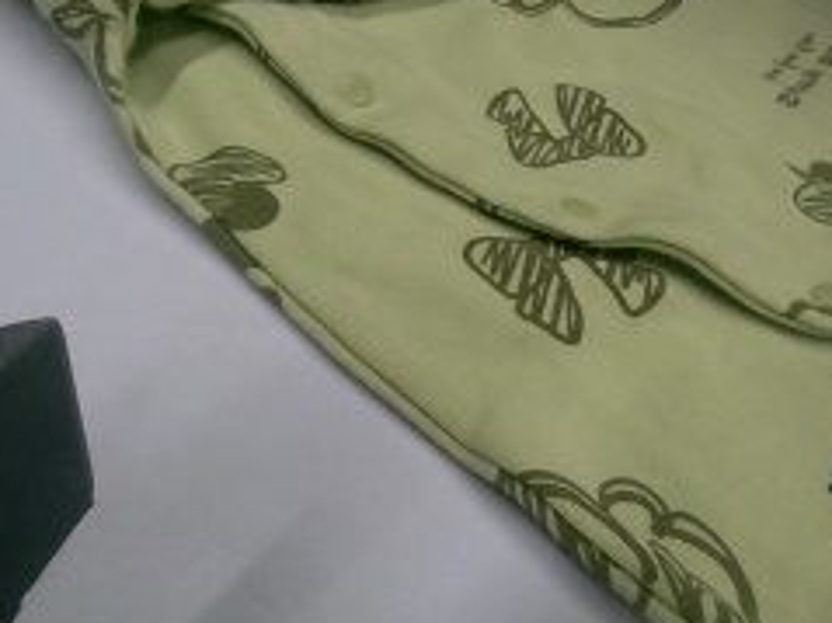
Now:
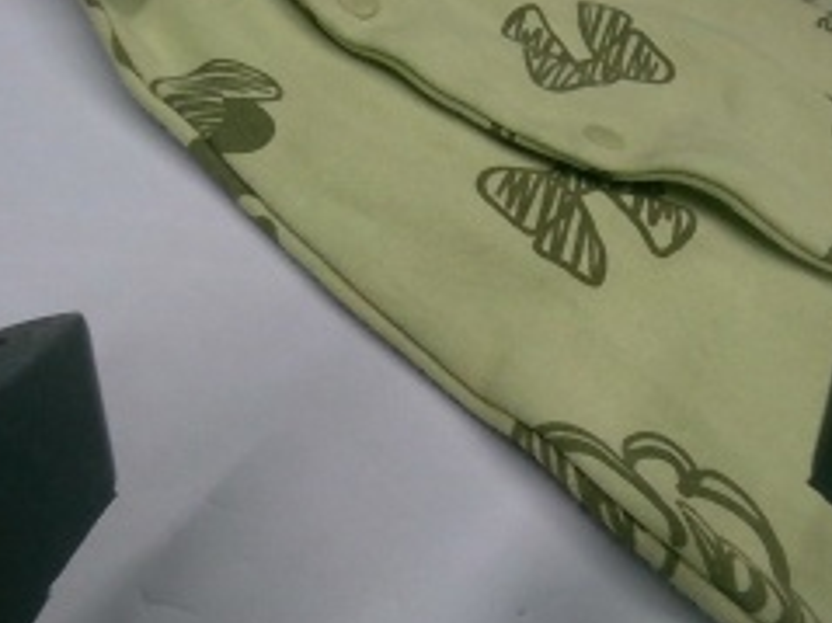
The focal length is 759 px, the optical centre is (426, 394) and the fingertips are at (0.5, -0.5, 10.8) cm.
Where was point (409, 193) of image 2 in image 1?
[401, 263]
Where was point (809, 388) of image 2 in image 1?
[773, 435]
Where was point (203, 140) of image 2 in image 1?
[215, 220]
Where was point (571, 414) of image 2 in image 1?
[551, 462]
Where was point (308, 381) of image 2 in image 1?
[308, 435]
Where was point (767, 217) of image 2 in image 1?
[731, 278]
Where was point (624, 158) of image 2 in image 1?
[598, 227]
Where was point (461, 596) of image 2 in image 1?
out of view
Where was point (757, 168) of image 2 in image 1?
[722, 234]
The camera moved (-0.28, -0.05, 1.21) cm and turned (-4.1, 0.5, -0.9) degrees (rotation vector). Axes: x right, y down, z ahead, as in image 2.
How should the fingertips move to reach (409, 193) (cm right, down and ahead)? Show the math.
Same point in image 1: (401, 263)
Lens distortion: small
Corrected for the turn = (401, 263) rotated by (4.1, -0.5, 0.9) degrees = (396, 206)
Parallax in x = 396 - 409 = -13 px
Pixels from centre = 396 - 426 = -30 px
Depth = (focal length · move right - pixels from centre · move ahead) / parallax = (759 · (-0.28) - (-30) · 1.21) / (-13) = (-212.52 - (-36.3)) / (-13) = -176.22 / (-13) = 13.6 cm
Right of the camera = (x - centre x) · depth / focal length = (409 - 426) · 13.6 / 759 = -0.3 cm
Down from the camera = (y - centre y) · depth / focal length = (193 - 394) · 13.6 / 759 = -3.6 cm
From the fingertips = (right, down, depth) - fingertips = (-0.3, -3.6, 13.6) - (0.5, -0.5, 10.8) = (-0.8, -3.1, 2.8) cm
Would closing now pinch that exact spot? no
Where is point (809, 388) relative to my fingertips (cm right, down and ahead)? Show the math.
Same point in image 1: (773, 435)
Lens distortion: small
Corrected for the turn = (773, 435) rotated by (4.1, -0.5, 0.9) degrees = (764, 386)
Parallax in x = 764 - 809 = -45 px
Pixels from centre = 764 - 426 = 338 px
Depth = (focal length · move right - pixels from centre · move ahead) / parallax = (759 · (-0.28) - 338 · 1.21) / (-45) = (-212.52 - 408.98) / (-45) = -621.5 / (-45) = 13.8 cm
Right of the camera = (x - centre x) · depth / focal length = (809 - 426) · 13.8 / 759 = 7.0 cm
Down from the camera = (y - centre y) · depth / focal length = (388 - 394) · 13.8 / 759 = -0.1 cm
From the fingertips = (right, down, depth) - fingertips = (7.0, -0.1, 13.8) - (0.5, -0.5, 10.8) = (6.5, 0.4, 3.0) cm
Would closing now pinch that exact spot? no
